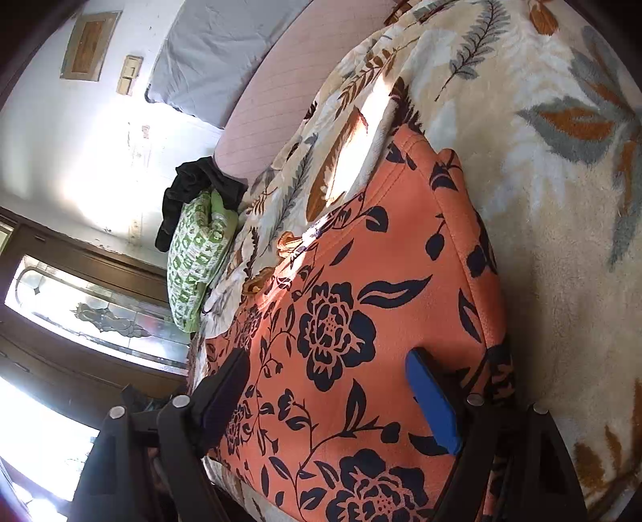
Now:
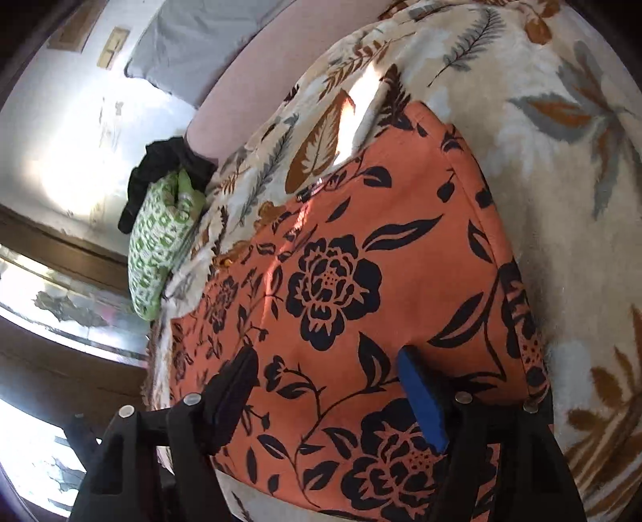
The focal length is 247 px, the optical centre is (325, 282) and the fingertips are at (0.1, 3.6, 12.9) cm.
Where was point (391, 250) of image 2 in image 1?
[383, 308]
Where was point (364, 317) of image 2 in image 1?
[359, 365]
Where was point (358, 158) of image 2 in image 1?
[361, 195]
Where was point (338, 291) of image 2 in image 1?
[337, 339]
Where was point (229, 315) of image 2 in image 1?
[254, 343]
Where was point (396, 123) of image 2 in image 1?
[389, 155]
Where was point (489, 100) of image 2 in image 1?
[497, 115]
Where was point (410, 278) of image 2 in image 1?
[398, 339]
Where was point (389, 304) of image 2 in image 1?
[382, 357]
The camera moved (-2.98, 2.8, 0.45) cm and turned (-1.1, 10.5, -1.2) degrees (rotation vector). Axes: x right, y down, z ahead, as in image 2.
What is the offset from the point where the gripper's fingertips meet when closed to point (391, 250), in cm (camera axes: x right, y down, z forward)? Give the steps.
Match in image 1: (383, 308)
Lens distortion: small
With the camera's turn undone = (383, 308) rotated by (1.1, -10.5, 1.2) degrees = (336, 303)
Shift in x = 336 - 391 = -55 px
Pixels from centre = 336 - 325 = 11 px
Depth = (focal length × move right - pixels from centre × move ahead) / shift = (247 × (-2.98) - 11 × 0.45) / (-55) = (-736.06 - 4.95) / (-55) = -741.01 / (-55) = 13.5 cm
Right of the camera = (x - centre x) × depth / focal length = (391 - 325) × 13.5 / 247 = 3.6 cm
Down from the camera = (y - centre y) × depth / focal length = (250 - 282) × 13.5 / 247 = -1.7 cm
From the fingertips = (right, down, depth) - fingertips = (3.6, -1.7, 13.5) - (0.1, 3.6, 12.9) = (3.5, -5.3, 0.6) cm
Would the fingertips close on that exact spot? no
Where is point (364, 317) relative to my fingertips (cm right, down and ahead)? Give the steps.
Match in image 1: (359, 365)
Lens distortion: small
With the camera's turn undone = (359, 365) rotated by (1.1, -10.5, 1.2) degrees = (312, 359)
Shift in x = 312 - 364 = -52 px
Pixels from centre = 312 - 325 = -13 px
Depth = (focal length × move right - pixels from centre × move ahead) / shift = (247 × (-2.98) - (-13) × 0.45) / (-52) = (-736.06 - (-5.85)) / (-52) = -730.21 / (-52) = 14.0 cm
Right of the camera = (x - centre x) × depth / focal length = (364 - 325) × 14.0 / 247 = 2.2 cm
Down from the camera = (y - centre y) × depth / focal length = (317 - 282) × 14.0 / 247 = 2.0 cm
From the fingertips = (right, down, depth) - fingertips = (2.2, 2.0, 14.0) - (0.1, 3.6, 12.9) = (2.1, -1.6, 1.1) cm
Would the fingertips close on that exact spot? maybe
